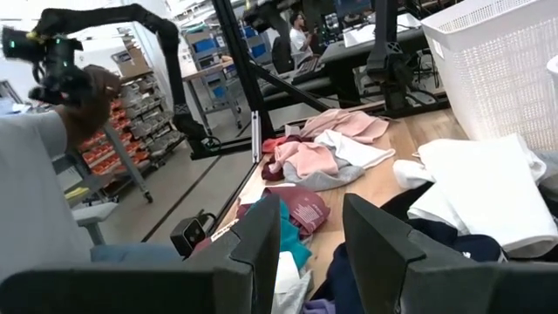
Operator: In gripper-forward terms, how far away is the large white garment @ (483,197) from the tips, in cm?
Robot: 16.9
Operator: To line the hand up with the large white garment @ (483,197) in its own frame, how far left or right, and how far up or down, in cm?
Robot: 20.3 to the right, then 8.8 down
